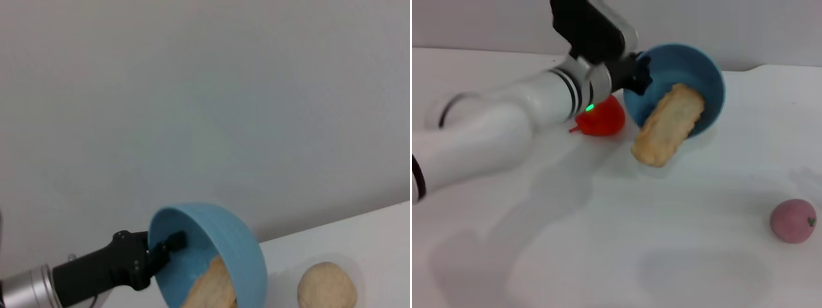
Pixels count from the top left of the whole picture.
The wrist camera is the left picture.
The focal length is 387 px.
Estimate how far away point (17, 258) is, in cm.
99.9
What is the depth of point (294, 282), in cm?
47.9
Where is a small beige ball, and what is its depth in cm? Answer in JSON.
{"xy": [326, 289], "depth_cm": 38.2}
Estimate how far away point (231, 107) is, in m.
0.51
